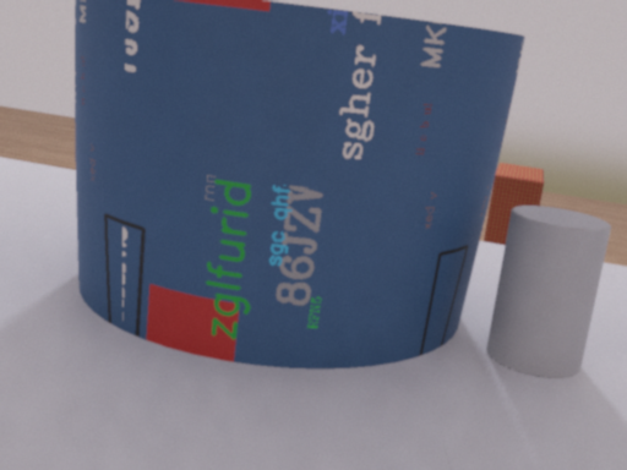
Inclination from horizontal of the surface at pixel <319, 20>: 89°
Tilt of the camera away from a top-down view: 76°
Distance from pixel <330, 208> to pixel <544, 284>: 11 centimeters
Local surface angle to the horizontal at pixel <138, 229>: 86°
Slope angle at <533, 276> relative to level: 90°
